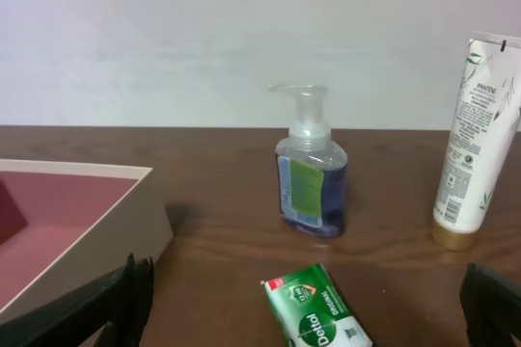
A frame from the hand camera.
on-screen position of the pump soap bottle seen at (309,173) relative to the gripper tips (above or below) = above
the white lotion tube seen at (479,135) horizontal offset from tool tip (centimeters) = right by 14.9
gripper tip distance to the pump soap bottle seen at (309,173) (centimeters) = 21.7
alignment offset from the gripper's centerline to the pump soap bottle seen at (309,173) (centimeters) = right by 0.2, then down by 5.9
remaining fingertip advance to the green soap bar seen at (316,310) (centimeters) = 10.2
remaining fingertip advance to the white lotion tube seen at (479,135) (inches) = 7.4
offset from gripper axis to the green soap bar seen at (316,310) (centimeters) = right by 0.8, then down by 12.5
